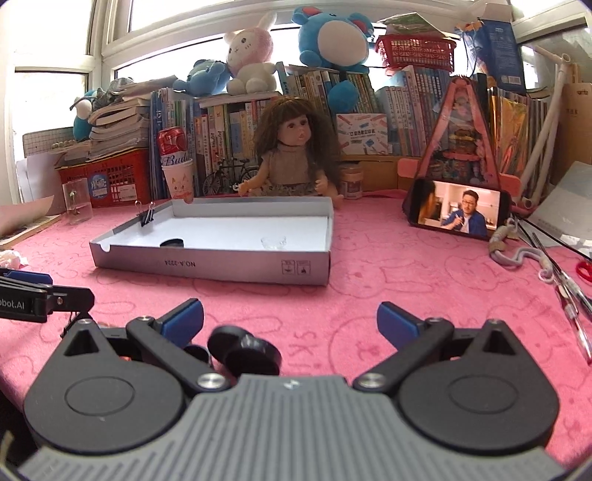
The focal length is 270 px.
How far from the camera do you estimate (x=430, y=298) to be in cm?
22.9

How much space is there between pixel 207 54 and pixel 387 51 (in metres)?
0.583

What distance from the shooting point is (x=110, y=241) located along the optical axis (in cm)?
33.3

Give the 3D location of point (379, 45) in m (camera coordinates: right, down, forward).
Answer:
(0.234, -0.509, 0.582)

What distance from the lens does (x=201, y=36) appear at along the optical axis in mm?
715

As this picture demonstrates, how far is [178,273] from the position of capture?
279 millimetres

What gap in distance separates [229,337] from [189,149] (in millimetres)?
643

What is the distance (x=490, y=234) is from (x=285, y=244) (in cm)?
30.9

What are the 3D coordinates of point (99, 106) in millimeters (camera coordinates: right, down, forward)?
(-625, -418, 660)

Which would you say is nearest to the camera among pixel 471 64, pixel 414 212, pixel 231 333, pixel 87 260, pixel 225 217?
pixel 231 333

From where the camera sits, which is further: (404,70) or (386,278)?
(404,70)

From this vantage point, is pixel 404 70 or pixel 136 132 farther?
pixel 136 132

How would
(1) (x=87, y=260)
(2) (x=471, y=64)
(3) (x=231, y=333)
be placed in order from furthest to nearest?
(2) (x=471, y=64) → (1) (x=87, y=260) → (3) (x=231, y=333)

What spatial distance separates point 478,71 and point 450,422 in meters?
0.823

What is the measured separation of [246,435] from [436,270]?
291mm

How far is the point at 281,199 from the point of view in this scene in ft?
1.558

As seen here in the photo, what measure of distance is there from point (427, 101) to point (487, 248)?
0.436 meters

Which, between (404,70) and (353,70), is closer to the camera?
(404,70)

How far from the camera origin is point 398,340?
0.104 metres

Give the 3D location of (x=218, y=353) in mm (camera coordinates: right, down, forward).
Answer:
(-45, 71, 152)

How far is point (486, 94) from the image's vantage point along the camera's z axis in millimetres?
509

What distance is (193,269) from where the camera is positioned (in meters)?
0.274

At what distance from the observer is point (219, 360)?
155 mm
